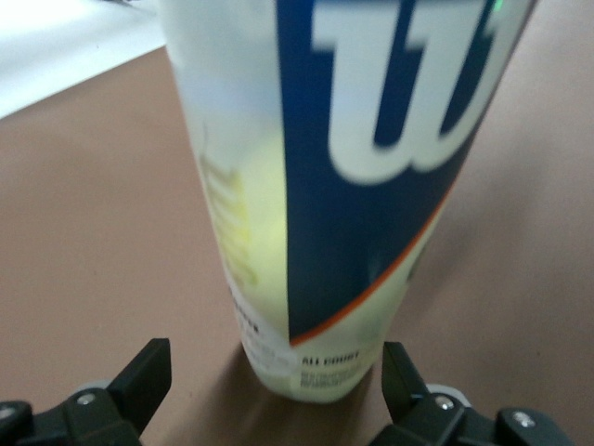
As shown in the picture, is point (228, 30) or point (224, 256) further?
point (224, 256)

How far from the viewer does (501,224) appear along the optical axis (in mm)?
270

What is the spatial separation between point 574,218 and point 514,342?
5.13 inches

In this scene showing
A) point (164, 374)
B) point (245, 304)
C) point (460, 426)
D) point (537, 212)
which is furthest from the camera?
point (537, 212)

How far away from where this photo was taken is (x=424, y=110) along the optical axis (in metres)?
0.06

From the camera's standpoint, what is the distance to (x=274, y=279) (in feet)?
0.33

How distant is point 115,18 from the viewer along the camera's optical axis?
0.51 metres

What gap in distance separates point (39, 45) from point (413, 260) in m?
0.55

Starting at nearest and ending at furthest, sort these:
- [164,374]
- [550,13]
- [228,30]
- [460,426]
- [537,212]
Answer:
[228,30], [460,426], [164,374], [537,212], [550,13]

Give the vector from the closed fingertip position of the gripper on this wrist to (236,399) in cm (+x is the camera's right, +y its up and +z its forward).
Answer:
(-2.3, -2.7, 2.1)

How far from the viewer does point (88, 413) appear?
0.321 feet

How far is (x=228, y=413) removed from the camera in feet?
0.59

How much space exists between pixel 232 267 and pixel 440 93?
0.08m

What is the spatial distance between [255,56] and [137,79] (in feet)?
1.32

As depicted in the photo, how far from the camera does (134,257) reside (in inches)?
9.49

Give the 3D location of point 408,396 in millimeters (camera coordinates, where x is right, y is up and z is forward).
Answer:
(35, -55, 116)

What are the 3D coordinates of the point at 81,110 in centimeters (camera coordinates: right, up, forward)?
(-21.7, 11.6, 35.3)

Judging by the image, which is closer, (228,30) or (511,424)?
(228,30)

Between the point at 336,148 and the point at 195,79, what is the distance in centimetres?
3.0

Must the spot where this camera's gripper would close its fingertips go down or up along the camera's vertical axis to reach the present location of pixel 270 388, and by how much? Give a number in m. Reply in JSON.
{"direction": "down", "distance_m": 0.021}

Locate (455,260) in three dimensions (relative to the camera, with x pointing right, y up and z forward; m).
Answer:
(0.107, -0.023, 0.247)

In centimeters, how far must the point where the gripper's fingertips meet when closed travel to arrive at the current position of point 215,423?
4.9

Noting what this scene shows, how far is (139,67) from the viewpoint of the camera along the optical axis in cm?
41.3

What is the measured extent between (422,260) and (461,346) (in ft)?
0.20

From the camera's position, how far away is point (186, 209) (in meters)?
0.27

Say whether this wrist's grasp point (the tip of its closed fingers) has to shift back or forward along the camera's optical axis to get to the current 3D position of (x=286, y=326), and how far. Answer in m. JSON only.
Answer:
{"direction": "back", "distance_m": 0.046}

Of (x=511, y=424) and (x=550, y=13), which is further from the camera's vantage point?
(x=550, y=13)
